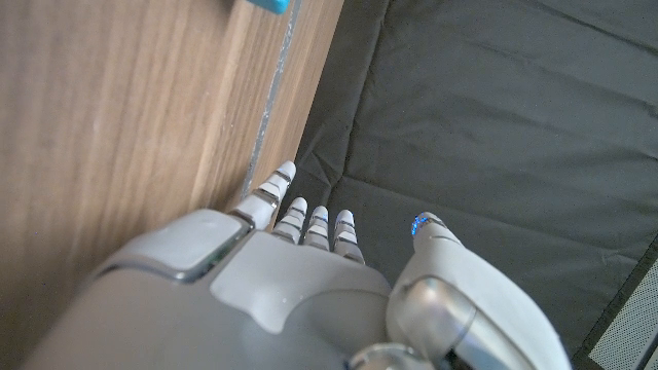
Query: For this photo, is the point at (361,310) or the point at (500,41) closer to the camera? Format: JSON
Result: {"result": "point at (361,310)"}
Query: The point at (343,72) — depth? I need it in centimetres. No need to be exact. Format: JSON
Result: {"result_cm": 44}
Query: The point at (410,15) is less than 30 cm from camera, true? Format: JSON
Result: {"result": false}
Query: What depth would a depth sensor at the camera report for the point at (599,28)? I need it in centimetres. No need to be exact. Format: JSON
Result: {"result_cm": 43}
